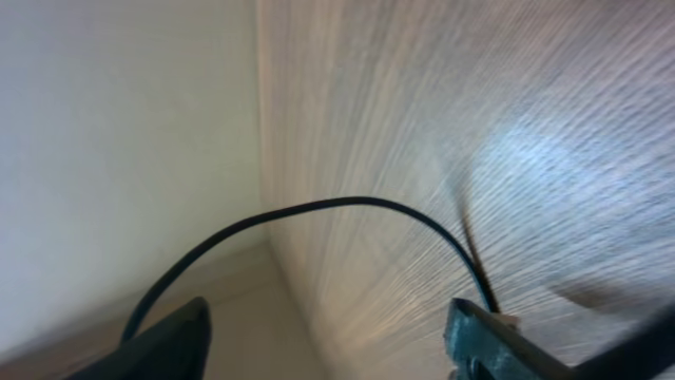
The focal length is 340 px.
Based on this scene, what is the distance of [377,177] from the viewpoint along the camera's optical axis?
290 mm

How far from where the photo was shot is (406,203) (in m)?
0.264

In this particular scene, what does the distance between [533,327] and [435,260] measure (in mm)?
79

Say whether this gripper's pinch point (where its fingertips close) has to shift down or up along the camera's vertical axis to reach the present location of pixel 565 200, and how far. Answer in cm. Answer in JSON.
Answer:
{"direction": "up", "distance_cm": 3.0}

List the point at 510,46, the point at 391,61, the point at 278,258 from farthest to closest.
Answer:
the point at 278,258, the point at 391,61, the point at 510,46

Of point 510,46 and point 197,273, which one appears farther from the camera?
point 197,273

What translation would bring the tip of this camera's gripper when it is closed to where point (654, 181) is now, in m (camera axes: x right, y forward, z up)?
(0.112, 0.024, 0.038)

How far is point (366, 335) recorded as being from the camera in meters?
0.463

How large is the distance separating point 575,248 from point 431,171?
92 mm

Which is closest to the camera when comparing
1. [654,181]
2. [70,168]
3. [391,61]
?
[654,181]

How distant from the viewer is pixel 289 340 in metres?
0.867

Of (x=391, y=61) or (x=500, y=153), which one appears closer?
(x=500, y=153)

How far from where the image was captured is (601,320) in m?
0.153

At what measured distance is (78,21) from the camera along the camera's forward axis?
1.103 ft

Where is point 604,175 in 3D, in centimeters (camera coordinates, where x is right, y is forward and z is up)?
(10.6, 13.2, 0.5)

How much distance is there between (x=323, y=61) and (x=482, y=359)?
0.911 feet

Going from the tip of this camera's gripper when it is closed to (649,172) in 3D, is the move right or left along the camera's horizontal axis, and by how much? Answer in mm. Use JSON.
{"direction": "right", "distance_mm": 111}

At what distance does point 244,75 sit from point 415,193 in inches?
13.57

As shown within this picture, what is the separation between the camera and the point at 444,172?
21.3cm

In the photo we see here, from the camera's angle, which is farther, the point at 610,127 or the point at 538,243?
the point at 538,243

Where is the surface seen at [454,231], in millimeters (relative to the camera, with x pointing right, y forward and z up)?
(79, 224, -28)

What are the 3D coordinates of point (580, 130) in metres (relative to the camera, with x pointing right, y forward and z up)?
(0.098, 0.134, 0.023)

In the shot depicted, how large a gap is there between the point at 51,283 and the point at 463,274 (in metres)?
0.773

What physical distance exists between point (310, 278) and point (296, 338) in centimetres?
31.4

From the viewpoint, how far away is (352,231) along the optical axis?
379 millimetres

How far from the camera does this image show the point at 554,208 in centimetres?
15.5

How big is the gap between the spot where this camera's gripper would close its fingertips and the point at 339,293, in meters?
0.431
